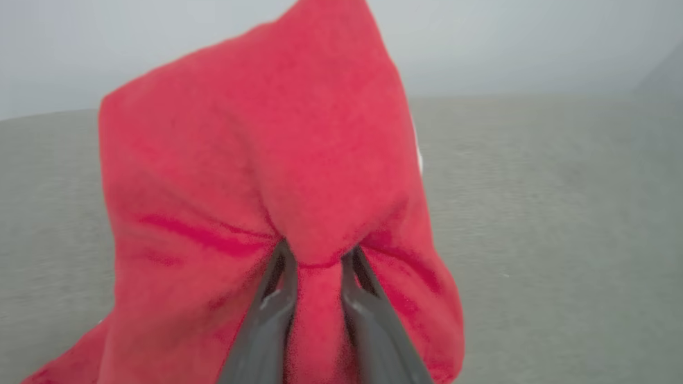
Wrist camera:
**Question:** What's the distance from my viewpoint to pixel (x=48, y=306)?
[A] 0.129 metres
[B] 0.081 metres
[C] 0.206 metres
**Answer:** C

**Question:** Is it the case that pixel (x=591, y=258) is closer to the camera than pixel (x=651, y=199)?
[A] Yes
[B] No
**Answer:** A

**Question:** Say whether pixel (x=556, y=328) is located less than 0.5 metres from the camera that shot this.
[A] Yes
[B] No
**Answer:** A

